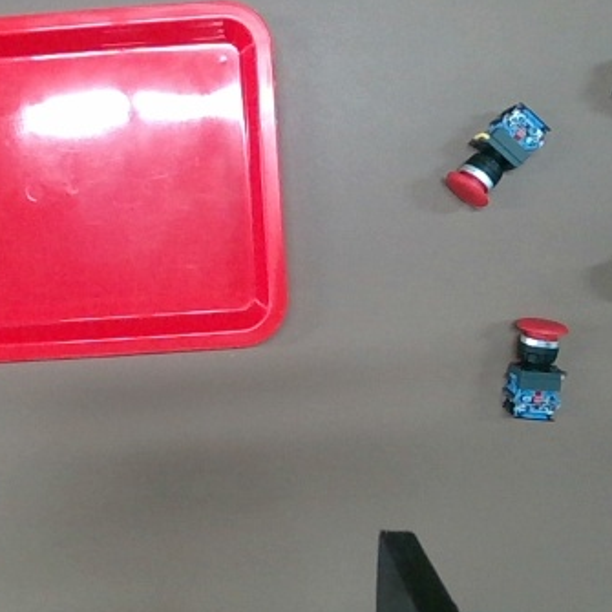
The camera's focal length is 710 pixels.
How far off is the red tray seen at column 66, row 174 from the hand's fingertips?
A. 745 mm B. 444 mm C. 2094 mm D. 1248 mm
B

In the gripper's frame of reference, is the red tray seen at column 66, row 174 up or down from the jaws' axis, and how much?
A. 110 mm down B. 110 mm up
B

